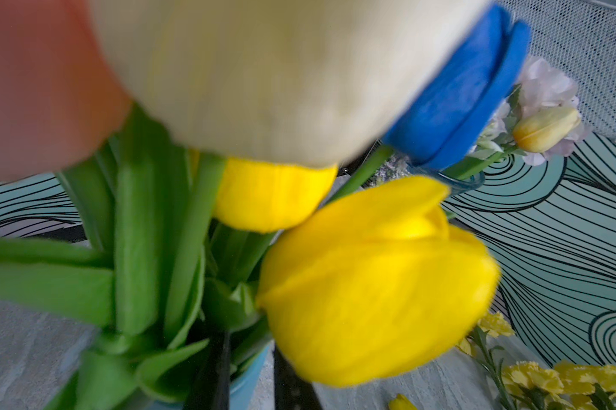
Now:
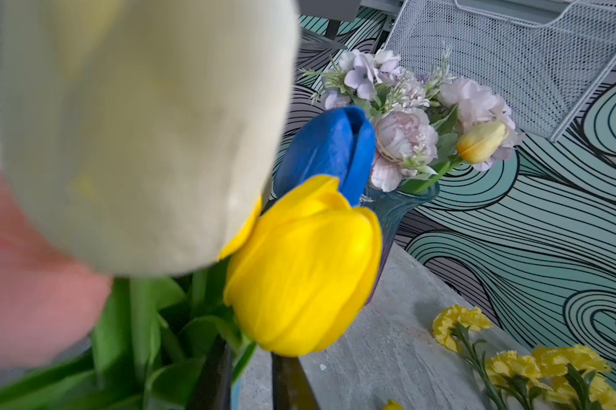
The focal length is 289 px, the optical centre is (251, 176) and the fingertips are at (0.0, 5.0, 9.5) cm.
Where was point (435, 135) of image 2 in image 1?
[505, 107]
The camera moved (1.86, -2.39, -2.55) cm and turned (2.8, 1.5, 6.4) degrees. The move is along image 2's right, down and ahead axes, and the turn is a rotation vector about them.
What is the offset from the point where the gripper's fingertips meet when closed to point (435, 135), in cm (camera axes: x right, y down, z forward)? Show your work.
Same point in image 1: (505, 107)
Lens distortion: small
Without the rotation = (505, 107) rotated by (-2.8, -1.5, -6.4) degrees = (481, 97)
Shift in x = 481 - 435 = 46 px
Pixels from centre = 481 - 251 = 230 px
Depth = (focal length · move right - pixels from centre · move ahead) / shift = (289 · 1.86 - 230 · (-2.55)) / 46 = (537.54 - (-586.5)) / 46 = 1124.04 / 46 = 24.4 cm
Right of the camera ≈ 15.6 cm
Down from the camera ≈ -3.3 cm
Offset = (right, down, depth) - fingertips = (15.6, -3.3, 24.4) - (0.0, 5.0, 9.5) = (15.6, -8.3, 14.9) cm
Between the fingers? no
